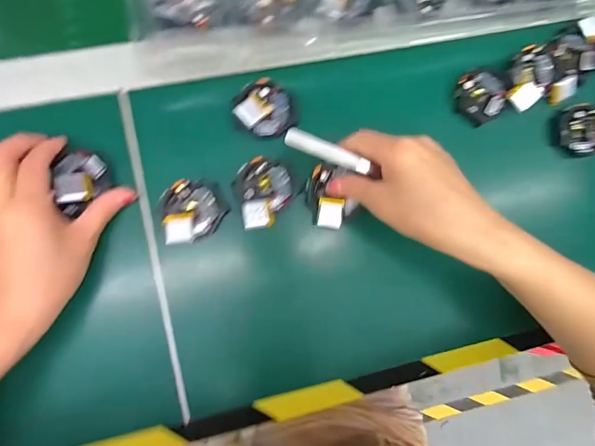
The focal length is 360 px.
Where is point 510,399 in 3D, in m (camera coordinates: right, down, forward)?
(0.646, 0.535, 1.079)

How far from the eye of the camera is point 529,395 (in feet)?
3.473

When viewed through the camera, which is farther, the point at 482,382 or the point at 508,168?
the point at 482,382

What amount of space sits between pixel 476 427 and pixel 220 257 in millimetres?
1005

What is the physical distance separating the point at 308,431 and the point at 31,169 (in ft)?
1.247

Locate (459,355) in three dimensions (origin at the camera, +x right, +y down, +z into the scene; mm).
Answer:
(149, 122, 328)

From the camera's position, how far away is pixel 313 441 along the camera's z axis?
401 millimetres

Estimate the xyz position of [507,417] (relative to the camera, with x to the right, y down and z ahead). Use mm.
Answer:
(638, 589, 1079)

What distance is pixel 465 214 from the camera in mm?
234

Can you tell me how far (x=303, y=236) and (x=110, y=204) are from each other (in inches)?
13.04

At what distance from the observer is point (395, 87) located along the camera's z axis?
362 mm

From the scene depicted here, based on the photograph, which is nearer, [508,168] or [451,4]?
[451,4]

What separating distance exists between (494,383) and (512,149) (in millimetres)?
1008

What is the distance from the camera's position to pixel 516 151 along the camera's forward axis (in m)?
0.379

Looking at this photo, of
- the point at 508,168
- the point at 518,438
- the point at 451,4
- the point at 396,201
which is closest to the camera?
the point at 396,201

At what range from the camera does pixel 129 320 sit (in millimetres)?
336

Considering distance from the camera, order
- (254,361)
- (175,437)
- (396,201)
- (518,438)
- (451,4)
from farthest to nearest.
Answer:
(518,438) → (254,361) → (451,4) → (175,437) → (396,201)

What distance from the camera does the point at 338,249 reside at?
0.566 m

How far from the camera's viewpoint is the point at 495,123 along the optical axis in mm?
369

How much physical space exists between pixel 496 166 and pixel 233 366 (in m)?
0.442

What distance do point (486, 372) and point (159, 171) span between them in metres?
1.203

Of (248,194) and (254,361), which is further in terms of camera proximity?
(254,361)

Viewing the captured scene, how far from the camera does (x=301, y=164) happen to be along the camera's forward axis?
0.323 meters
